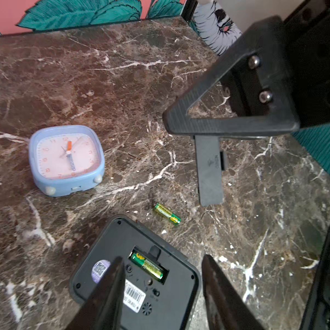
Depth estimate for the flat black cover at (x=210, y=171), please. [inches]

5.0 inches

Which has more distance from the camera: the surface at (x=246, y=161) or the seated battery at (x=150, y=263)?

The surface at (x=246, y=161)

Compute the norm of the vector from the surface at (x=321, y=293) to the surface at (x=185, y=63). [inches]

22.5 inches

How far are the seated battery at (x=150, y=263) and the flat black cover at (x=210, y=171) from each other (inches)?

6.8 inches

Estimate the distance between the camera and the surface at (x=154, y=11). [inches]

23.0 inches

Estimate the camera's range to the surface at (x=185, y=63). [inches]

20.5 inches

